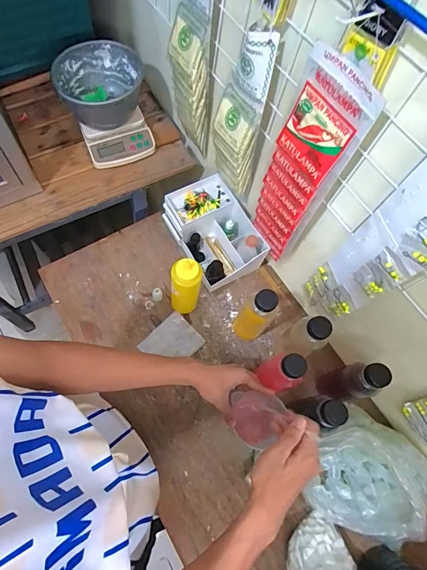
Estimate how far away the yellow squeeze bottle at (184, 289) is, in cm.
71.7
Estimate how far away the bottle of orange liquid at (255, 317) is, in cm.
69.7
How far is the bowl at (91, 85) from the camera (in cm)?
78.4
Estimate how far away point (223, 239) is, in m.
0.750
